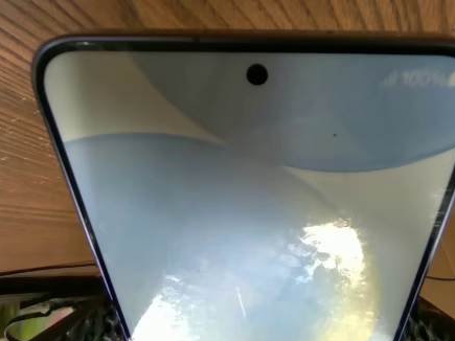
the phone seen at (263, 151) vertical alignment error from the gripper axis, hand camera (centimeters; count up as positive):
5.1
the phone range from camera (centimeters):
6.2
